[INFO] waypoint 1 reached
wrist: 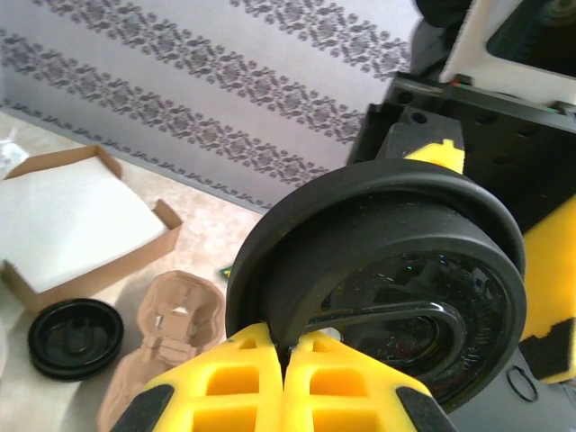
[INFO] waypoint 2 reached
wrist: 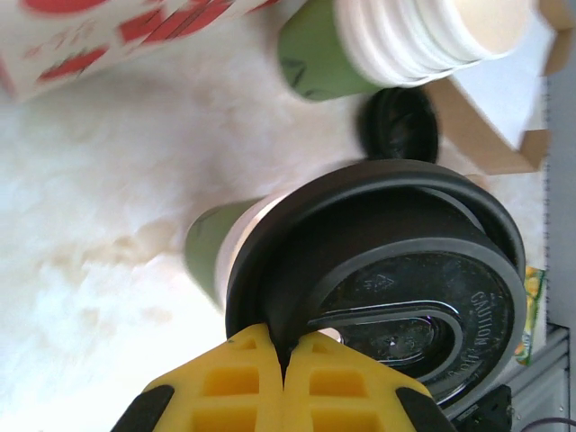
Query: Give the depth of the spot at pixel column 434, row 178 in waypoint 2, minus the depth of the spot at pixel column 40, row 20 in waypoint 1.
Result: -506mm.
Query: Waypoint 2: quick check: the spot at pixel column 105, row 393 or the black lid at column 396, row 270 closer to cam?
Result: The black lid at column 396, row 270.
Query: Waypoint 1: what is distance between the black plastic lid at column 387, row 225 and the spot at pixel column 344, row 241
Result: 11mm.
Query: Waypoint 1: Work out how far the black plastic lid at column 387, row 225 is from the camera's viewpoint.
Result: 80mm.
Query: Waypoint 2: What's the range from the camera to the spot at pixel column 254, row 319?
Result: 99mm.
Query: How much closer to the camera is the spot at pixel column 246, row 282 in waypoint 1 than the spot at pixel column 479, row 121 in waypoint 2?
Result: 255mm.
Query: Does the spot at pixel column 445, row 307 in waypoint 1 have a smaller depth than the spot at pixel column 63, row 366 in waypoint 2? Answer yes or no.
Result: Yes.
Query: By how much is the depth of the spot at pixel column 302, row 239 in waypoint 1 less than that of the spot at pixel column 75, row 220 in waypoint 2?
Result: 128mm.
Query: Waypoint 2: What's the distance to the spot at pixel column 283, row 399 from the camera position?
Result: 61mm.
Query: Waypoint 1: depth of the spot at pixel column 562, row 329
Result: 111mm.
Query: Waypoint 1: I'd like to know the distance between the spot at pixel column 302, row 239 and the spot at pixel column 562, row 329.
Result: 92mm.
